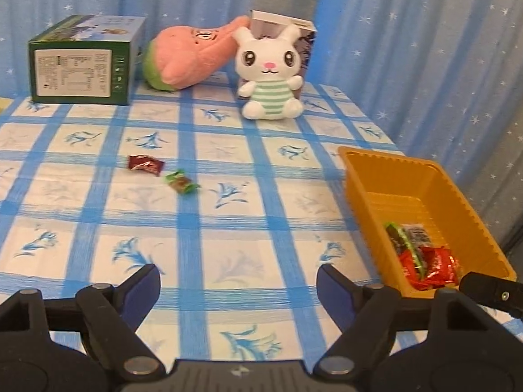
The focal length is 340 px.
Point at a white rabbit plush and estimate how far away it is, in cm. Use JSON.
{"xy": [269, 62], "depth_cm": 58.9}
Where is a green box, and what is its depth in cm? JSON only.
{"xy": [82, 60], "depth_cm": 53.5}
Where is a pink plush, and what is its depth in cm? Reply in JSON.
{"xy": [182, 56], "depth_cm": 62.1}
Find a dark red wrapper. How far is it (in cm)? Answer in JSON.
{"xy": [147, 163], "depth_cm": 46.6}
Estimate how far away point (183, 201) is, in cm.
44.0
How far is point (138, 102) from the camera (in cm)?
62.9
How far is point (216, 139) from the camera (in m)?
0.564
